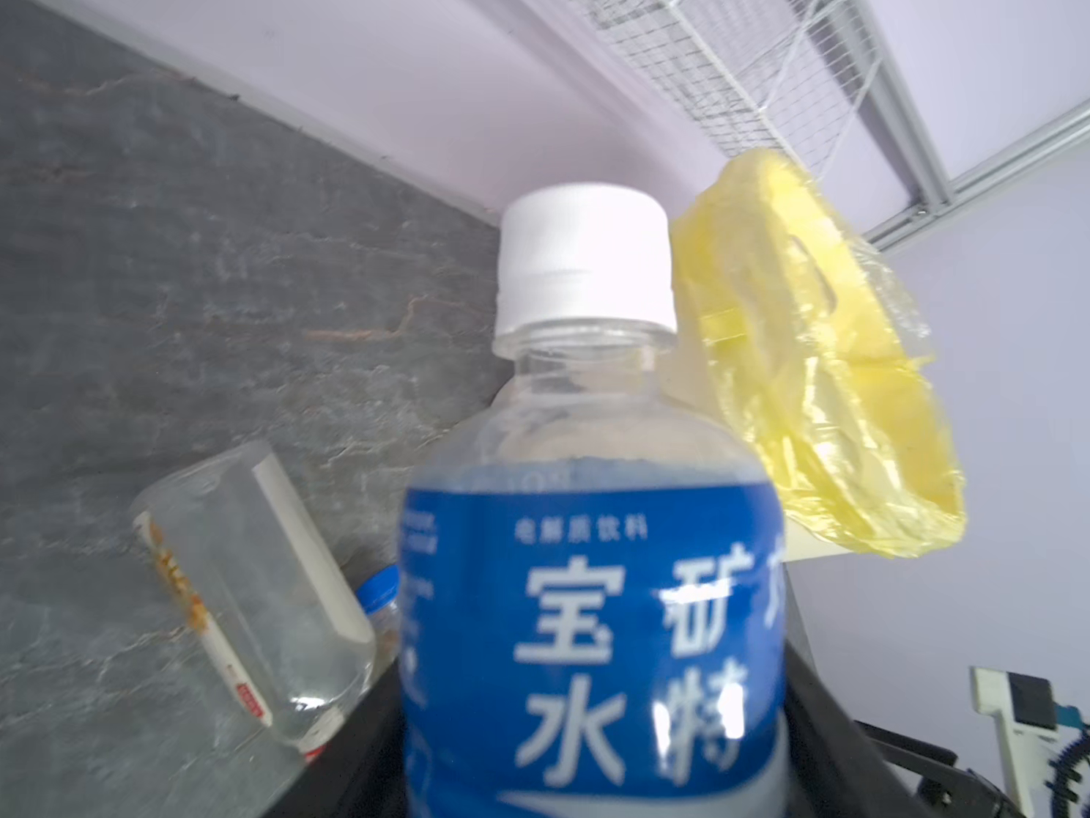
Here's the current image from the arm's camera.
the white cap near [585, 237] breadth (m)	0.031
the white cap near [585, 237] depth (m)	0.084
